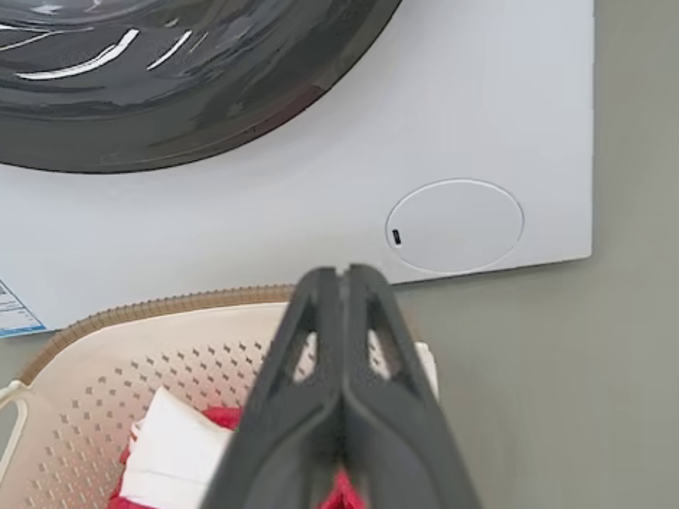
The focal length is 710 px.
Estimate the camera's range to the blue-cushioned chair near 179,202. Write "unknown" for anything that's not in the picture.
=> unknown
How far away does the washing machine near 506,7 sit from the point where this was shot? Write "unknown" for anything that's not in the picture.
=> 16.9 inches
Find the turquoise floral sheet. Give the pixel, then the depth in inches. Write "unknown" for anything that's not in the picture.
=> unknown
Find a white cloth. Give the pixel, then the depth in inches. Write "unknown" for anything that's not in the picture.
=> 175,457, 18.8 inches
Any laundry basket in view? Reply YES or NO.
=> YES
Report the point-to-point distance between point 121,414 and point 466,229.
=> 12.2 inches
